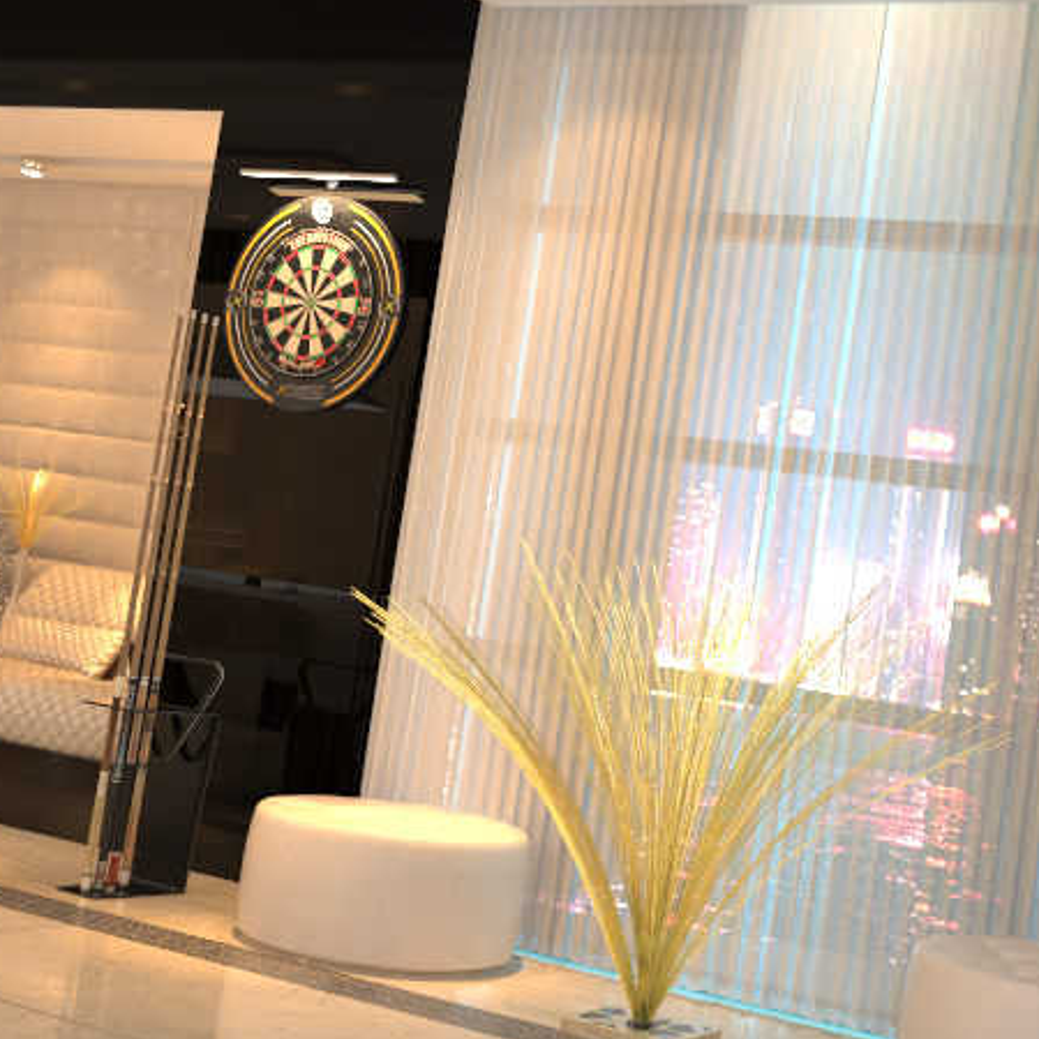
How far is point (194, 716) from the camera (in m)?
5.72
